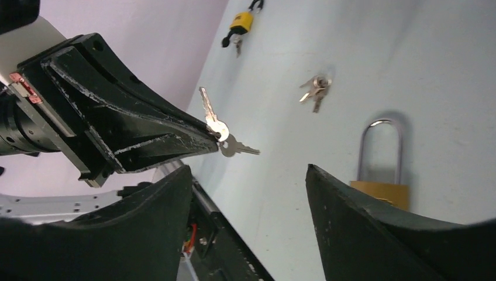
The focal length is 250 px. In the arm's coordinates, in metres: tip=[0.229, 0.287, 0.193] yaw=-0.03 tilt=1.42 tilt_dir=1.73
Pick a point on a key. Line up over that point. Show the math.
Key: pixel (212, 119)
Spot straight below the gripper: (388, 206)
Error right in the image ≈ -0.039 m
Error up in the image ≈ 0.051 m
Image right, in the arm's axes = (cos(yaw), sin(yaw)) = (cos(-0.03), sin(-0.03)) = (1.000, -0.030)
Image up, in the arm's axes = (-sin(yaw), cos(yaw)) = (0.030, 1.000)
Move = error right * image right + error up * image up = -0.039 * (1.000, -0.030) + 0.051 * (0.030, 1.000) = (-0.037, 0.052) m
Target = tip + move = (0.229, 0.287) + (-0.037, 0.052) = (0.192, 0.339) m
Length of the move = sqrt((-0.037)^2 + 0.052^2) = 0.064 m
Already lined up (within 0.02 m)? 0.064 >= 0.02, so no
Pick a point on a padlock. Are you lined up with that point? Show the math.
Padlock: pixel (379, 191)
Spot straight below the gripper: (388, 206)
Error right in the image ≈ 0.003 m
Error up in the image ≈ 0.013 m
Image right, in the arm's axes = (cos(yaw), sin(yaw)) = (cos(-0.03), sin(-0.03)) = (1.000, -0.030)
Image up, in the arm's axes = (-sin(yaw), cos(yaw)) = (0.030, 1.000)
Move = error right * image right + error up * image up = 0.003 * (1.000, -0.030) + 0.013 * (0.030, 1.000) = (0.003, 0.013) m
Target = tip + move = (0.229, 0.287) + (0.003, 0.013) = (0.232, 0.300) m
Length of the move = sqrt(0.003^2 + 0.013^2) = 0.013 m
Lined up (within 0.02 m)? 0.013 < 0.02, so yes
